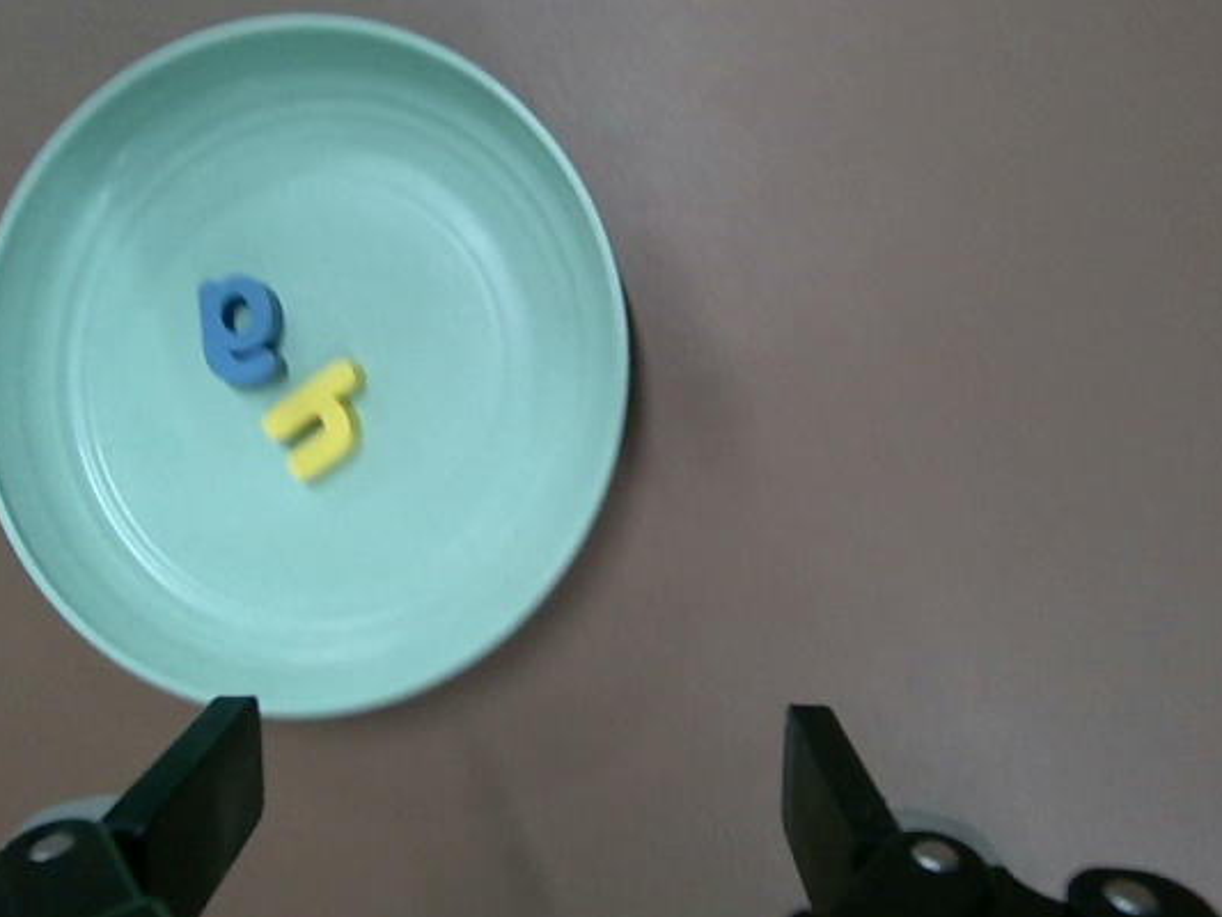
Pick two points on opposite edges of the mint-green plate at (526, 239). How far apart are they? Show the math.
True size ≈ 20.0 cm
Edge pixels: (299, 17), (299, 718)
Size in the image = 718 - 17 = 701 px
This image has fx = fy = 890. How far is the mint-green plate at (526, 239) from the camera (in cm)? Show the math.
Depth = focal length · true size / size in the image = 890 · 20.0 / 701 = 25.4 cm
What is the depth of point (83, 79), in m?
0.29
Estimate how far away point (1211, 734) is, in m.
0.24
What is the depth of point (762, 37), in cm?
26.3
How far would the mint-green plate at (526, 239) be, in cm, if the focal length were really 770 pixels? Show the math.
Depth = focal length · true size / size in the image = 770 · 20.0 / 701 = 22.0 cm
